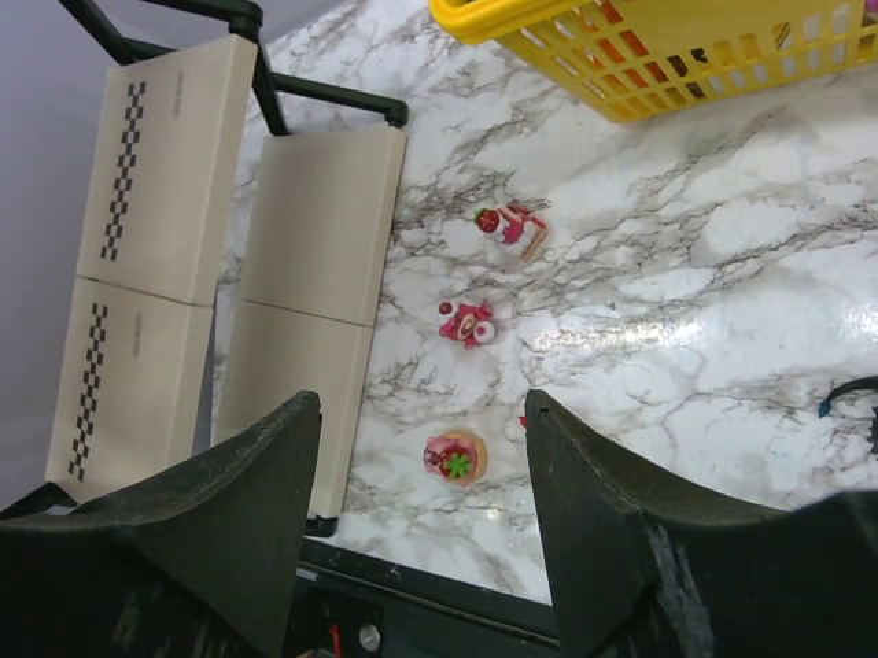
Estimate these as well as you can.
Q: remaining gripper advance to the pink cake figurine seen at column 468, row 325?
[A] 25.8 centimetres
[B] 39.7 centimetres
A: A
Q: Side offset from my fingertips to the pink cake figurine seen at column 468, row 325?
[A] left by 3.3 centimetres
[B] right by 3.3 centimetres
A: B
